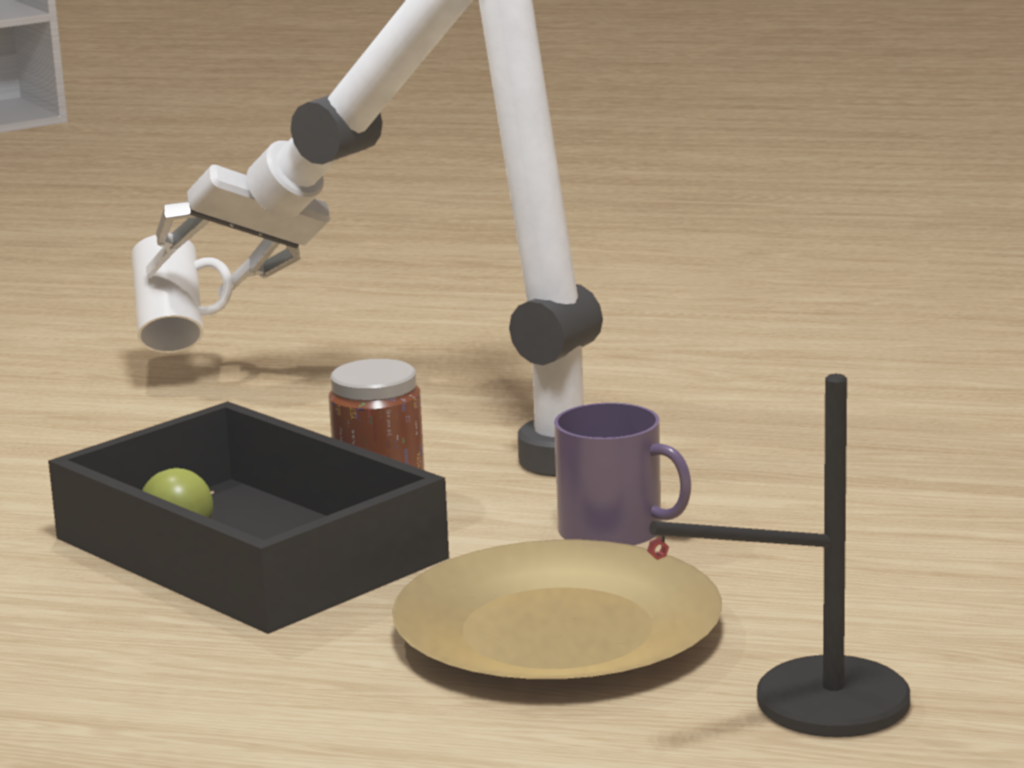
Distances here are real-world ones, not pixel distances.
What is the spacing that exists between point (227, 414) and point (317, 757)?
56.3 cm

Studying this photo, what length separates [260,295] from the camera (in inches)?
109.18

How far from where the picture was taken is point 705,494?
2.135 m

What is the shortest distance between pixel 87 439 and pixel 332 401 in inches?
13.93

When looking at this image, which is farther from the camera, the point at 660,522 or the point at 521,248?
the point at 521,248

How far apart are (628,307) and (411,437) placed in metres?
0.630

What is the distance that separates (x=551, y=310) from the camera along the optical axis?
2.134 metres

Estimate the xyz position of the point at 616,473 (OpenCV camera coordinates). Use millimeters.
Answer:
(89, 76, 2004)

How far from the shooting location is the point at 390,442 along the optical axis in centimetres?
208.9

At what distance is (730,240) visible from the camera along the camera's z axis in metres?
2.920

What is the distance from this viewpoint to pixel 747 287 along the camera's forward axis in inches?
107.51

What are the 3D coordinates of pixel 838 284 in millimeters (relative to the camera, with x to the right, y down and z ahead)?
(380, -116, 2728)

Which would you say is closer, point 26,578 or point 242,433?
point 26,578

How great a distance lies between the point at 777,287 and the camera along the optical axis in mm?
2726

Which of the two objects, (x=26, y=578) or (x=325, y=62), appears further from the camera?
(x=325, y=62)

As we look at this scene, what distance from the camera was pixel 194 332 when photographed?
2.450 metres

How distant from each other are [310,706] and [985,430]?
809 millimetres

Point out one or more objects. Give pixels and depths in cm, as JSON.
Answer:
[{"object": "mug", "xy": [173, 297], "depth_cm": 241.0}]
